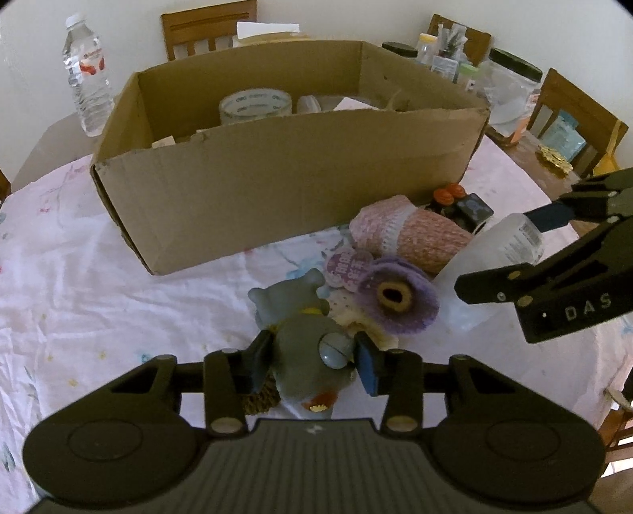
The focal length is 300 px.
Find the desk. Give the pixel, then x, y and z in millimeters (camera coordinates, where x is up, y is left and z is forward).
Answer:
[97,278], at (-16, 180, 196)

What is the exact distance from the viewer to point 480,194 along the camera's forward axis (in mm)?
289

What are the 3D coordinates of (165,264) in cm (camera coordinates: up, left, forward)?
(-0.5, 11.0, 19.8)

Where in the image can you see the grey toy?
(306, 338)

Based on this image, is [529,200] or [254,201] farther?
[529,200]

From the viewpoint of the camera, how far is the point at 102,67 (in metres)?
0.294

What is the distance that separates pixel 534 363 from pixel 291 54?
0.400 metres

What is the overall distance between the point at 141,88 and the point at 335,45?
0.237 meters

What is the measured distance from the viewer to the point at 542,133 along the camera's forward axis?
0.777 m

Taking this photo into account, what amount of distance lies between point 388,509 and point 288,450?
0.023 metres

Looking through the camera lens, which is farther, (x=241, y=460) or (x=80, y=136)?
(x=80, y=136)

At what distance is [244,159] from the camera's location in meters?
0.156

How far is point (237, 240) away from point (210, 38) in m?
1.174

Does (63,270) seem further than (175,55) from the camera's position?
No

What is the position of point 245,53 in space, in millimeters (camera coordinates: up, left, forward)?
(234, 80, 276)

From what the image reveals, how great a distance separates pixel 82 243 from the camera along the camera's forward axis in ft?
0.707

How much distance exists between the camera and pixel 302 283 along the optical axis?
0.159 metres

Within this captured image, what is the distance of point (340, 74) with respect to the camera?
13.36 inches

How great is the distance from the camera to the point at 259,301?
15.8 centimetres
